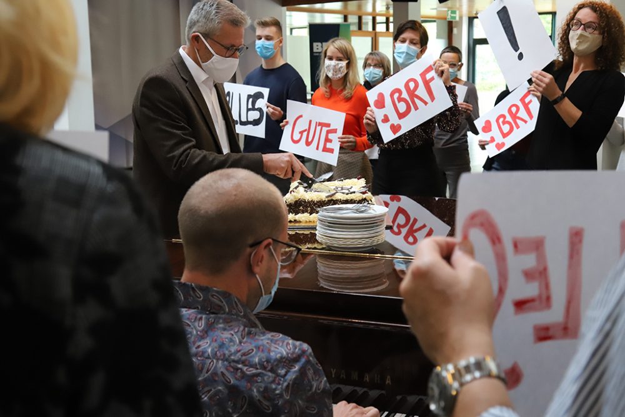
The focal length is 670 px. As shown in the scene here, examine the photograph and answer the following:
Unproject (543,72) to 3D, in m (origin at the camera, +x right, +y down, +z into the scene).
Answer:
(1.21, -0.71, 3.49)

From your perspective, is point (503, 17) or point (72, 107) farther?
point (72, 107)

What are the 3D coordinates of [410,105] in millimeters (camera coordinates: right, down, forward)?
(566, -593, 3852)

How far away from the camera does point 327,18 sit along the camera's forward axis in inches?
535

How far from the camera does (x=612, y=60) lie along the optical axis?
11.5 feet

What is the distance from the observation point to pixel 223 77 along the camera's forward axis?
331 cm

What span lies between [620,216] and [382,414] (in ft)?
3.78

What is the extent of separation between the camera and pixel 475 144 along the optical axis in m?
14.7

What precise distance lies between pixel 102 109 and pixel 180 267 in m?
4.39

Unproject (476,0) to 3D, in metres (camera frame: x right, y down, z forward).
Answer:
(3.53, -4.46, 14.40)

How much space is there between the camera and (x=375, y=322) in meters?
1.89

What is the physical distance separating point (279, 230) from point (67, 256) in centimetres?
116

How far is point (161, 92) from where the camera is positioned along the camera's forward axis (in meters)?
3.01

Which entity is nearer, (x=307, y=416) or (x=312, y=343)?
(x=307, y=416)

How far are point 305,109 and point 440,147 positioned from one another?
1.76m

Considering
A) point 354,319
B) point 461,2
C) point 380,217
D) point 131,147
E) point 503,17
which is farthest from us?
point 461,2

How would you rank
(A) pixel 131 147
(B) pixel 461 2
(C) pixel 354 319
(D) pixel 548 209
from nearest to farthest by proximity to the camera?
(D) pixel 548 209
(C) pixel 354 319
(A) pixel 131 147
(B) pixel 461 2

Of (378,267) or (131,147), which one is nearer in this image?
(378,267)

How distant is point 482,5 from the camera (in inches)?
594

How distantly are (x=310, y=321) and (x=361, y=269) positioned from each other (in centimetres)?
31

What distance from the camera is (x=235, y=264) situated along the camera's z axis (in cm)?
160

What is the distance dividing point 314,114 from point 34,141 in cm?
365

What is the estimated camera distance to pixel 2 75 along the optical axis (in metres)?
0.58
